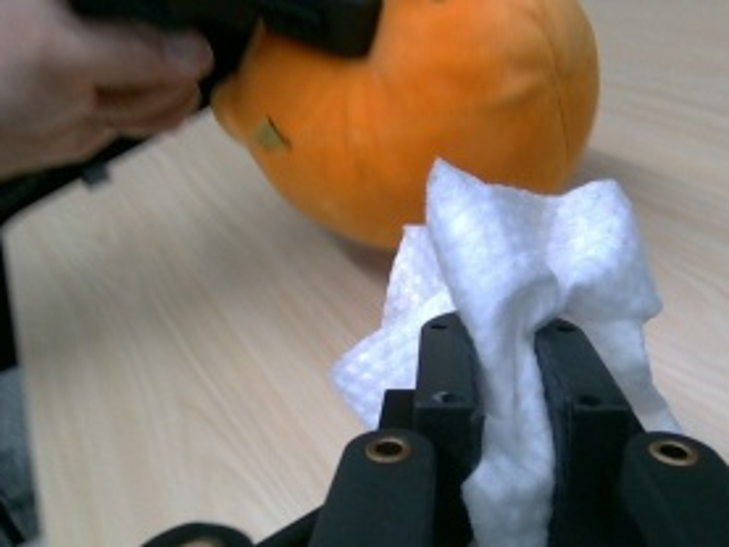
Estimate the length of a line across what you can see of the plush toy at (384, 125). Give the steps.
Physical span ≈ 13.2 cm
Endpoints: (252, 156), (598, 76)
Span in the image = sqrt((598 - 252)^2 + (156 - 76)^2) = 355 px
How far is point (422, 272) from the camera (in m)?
0.129
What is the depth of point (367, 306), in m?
0.269
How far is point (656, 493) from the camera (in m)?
0.061
